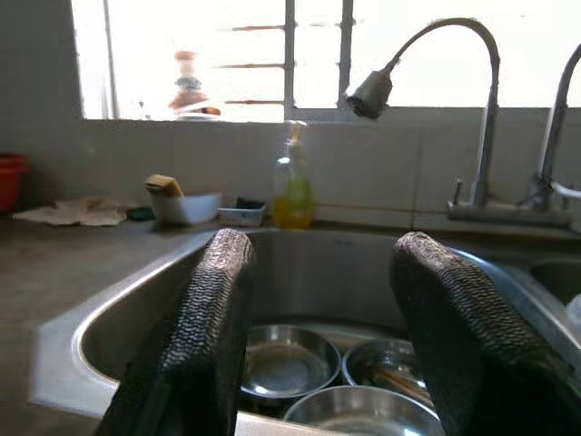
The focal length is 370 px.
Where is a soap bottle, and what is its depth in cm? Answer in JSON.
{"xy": [293, 208], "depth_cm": 65.3}
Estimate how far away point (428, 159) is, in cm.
64.9
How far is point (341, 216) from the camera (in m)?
0.706
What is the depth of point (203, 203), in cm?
66.0
